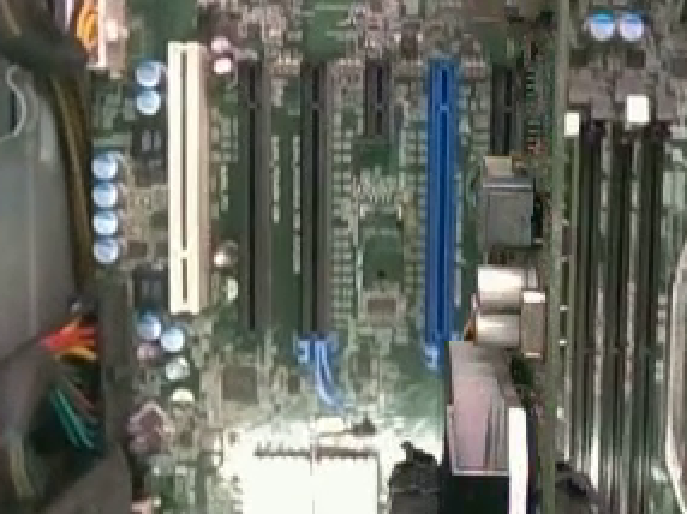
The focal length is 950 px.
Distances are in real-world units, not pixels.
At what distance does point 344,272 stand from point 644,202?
0.102 m

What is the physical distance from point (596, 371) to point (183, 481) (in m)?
0.145

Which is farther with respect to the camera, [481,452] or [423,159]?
[423,159]

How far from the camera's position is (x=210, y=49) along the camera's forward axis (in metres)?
0.311

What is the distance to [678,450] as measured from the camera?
1.028 ft

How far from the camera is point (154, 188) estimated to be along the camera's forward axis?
31.9cm

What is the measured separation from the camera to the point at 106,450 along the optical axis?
0.305 metres

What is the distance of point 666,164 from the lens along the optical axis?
302 millimetres

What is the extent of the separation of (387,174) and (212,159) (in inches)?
2.28

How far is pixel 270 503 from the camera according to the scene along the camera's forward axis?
0.326 meters

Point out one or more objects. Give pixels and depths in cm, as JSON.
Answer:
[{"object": "circuit board", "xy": [375, 263], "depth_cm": 31.6}]

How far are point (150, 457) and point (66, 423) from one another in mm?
42

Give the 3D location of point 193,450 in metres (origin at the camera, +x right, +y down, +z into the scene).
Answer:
(-0.050, 0.065, 0.331)

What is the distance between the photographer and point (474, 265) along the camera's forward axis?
0.310 m

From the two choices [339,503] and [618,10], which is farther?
[339,503]

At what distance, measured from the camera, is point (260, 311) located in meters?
0.318

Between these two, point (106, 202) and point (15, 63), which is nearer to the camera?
point (15, 63)

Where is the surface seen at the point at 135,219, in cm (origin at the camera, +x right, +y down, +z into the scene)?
(-6.8, -1.3, 32.0)
